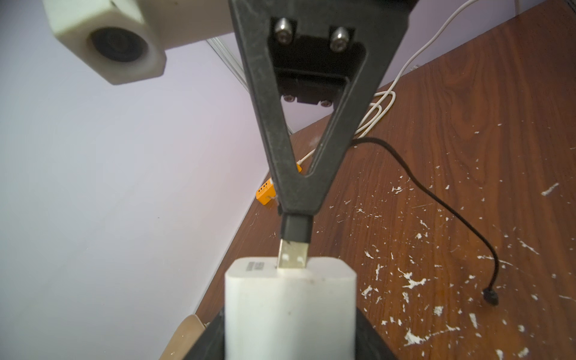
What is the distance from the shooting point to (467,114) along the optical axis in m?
0.34

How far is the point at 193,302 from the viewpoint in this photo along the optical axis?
0.56 m

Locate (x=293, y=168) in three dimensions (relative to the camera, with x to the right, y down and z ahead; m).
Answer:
(0.002, -0.010, 0.081)

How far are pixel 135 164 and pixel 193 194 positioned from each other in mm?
151

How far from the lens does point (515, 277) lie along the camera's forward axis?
0.634ft

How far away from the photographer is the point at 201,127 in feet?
2.06

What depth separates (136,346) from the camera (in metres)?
0.47

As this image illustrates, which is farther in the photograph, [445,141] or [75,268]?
[75,268]

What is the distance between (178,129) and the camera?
0.58 metres

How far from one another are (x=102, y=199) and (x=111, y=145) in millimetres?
120

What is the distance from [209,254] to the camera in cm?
60.3

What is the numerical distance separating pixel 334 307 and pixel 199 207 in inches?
23.64

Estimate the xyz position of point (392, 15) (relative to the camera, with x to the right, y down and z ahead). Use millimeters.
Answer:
(38, -61, 73)

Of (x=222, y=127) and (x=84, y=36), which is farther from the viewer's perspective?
(x=222, y=127)

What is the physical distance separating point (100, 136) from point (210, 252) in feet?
1.23

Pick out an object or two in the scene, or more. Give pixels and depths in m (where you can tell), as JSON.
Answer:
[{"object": "thin black cable", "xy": [436, 199]}, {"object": "black USB plug", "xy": [295, 230], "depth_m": 0.082}]

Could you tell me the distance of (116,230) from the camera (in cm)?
46.5

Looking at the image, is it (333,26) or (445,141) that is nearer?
(333,26)
